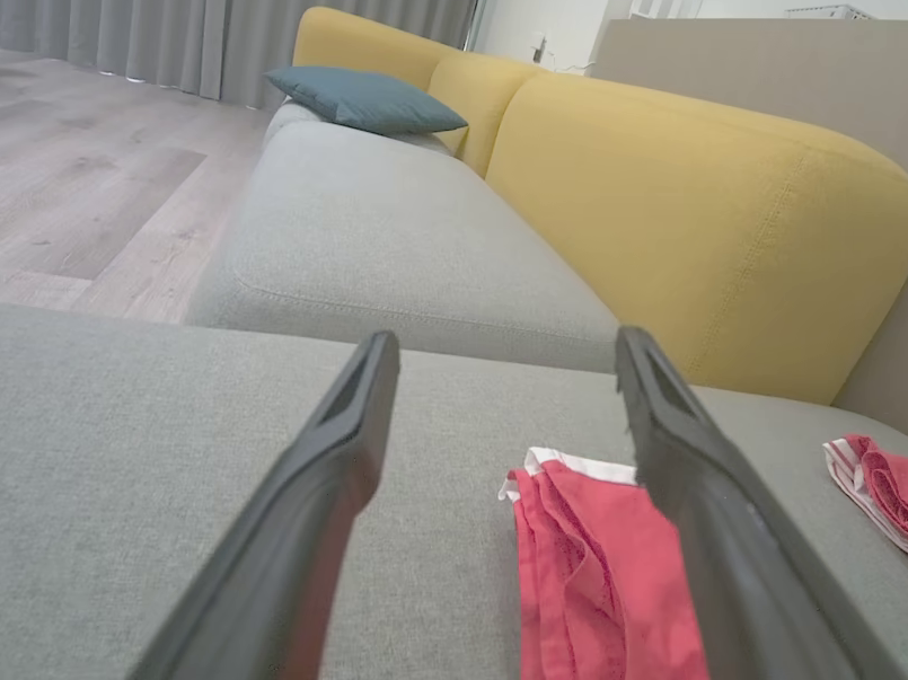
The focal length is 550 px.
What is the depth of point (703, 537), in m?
0.070
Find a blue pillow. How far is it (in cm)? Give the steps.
Pixel: (362, 98)
Edges: (266, 77), (465, 124)
Size in the image = sqrt((465 - 266)**2 + (124 - 77)**2) = 204 px
True size ~ 65.1 cm
Distance from the camera = focal length * true size / size in the image = 550 * 65.1 / 204 = 175.5 cm
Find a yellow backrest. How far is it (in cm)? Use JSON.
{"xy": [707, 228], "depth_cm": 74.4}
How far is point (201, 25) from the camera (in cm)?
312.5
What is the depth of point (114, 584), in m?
0.219
